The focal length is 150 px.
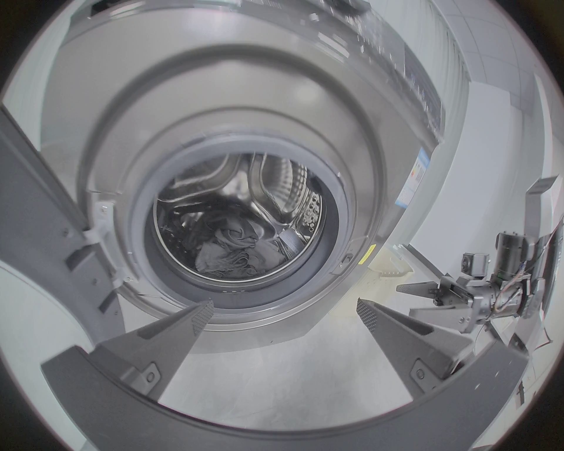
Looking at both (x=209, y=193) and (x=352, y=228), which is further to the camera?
(x=209, y=193)

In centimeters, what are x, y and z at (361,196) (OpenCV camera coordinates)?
(11.9, -4.2, 20.9)

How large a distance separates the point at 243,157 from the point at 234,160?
0.083 ft

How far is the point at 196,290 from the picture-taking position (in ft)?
0.854

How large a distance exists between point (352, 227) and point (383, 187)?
8.3 centimetres

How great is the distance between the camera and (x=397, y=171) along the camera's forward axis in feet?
0.635

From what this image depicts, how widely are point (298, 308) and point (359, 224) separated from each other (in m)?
0.245

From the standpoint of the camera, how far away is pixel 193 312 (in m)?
0.074

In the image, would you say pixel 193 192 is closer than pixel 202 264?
No

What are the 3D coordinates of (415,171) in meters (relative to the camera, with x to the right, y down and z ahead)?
(0.238, -0.094, 0.208)

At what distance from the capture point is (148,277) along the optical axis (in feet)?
0.547

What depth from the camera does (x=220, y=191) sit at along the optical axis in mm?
417

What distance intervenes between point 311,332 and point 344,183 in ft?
2.147

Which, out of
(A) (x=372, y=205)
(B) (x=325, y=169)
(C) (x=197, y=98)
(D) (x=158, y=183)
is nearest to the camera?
(C) (x=197, y=98)

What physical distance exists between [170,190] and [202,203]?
0.337ft

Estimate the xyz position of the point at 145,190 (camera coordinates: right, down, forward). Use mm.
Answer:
(-127, -32, 112)

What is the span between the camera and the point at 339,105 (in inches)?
4.90

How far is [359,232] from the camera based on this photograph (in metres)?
0.255

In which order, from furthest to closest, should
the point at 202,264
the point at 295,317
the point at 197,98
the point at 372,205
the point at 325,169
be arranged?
the point at 295,317, the point at 202,264, the point at 372,205, the point at 325,169, the point at 197,98

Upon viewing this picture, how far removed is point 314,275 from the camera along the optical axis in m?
0.289

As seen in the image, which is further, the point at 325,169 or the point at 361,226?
the point at 361,226

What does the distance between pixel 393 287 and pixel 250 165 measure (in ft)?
2.698

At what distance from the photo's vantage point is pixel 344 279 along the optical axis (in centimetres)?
32.8
